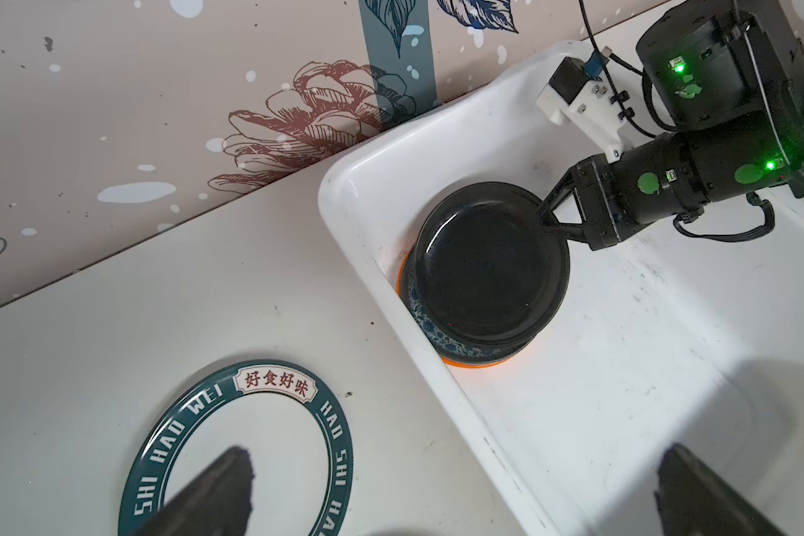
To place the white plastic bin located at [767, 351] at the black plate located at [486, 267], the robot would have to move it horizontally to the left in the image.
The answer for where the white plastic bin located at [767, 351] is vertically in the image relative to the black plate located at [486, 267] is down.
